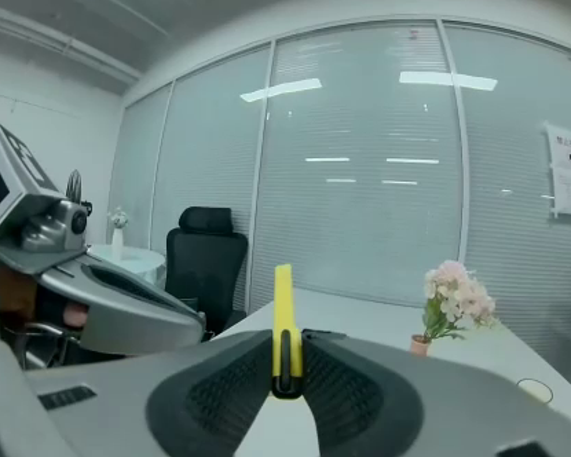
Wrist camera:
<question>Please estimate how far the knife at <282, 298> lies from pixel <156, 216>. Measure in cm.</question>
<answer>197.4 cm.</answer>
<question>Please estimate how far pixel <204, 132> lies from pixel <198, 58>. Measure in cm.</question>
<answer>91.2 cm.</answer>
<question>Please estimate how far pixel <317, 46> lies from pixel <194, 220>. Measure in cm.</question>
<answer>140.3 cm.</answer>
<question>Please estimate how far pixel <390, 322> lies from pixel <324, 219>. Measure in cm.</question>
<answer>58.5 cm.</answer>
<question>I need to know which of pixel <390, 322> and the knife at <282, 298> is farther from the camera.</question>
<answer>Pixel <390, 322>.</answer>
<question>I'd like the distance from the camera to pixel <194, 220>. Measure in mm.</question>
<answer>1257 mm.</answer>
